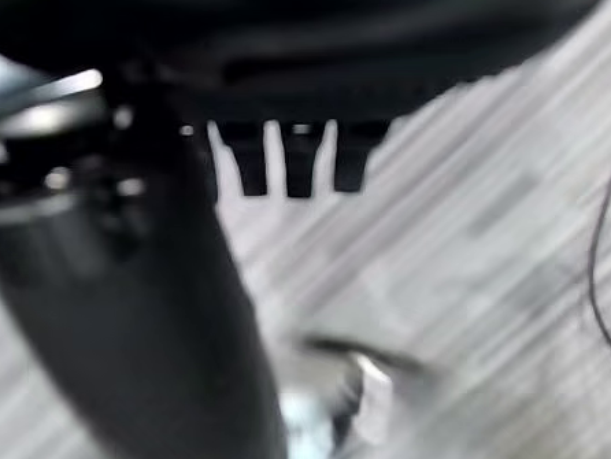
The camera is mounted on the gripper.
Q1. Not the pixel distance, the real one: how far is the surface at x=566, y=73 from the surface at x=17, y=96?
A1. Around 31.8 inches.

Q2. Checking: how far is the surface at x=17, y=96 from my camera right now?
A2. 2.3 inches or so.

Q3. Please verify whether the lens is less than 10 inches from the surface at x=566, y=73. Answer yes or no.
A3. no

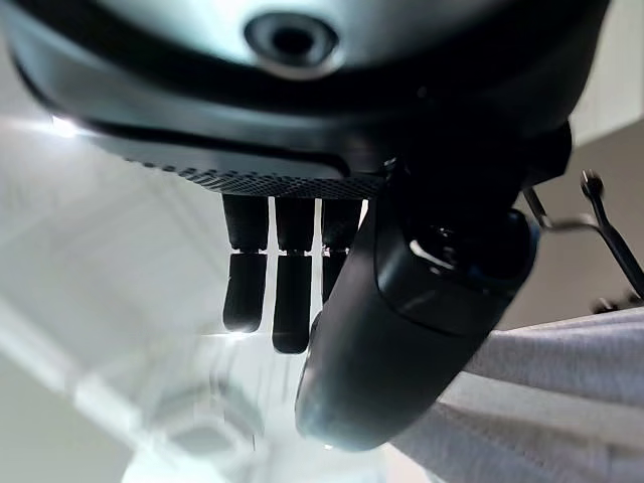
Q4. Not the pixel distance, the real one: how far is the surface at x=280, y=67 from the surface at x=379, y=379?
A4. Around 3.2 inches.

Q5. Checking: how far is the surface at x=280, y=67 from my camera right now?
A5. 2.1 inches or so.

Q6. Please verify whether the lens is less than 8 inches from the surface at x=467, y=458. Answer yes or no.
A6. yes

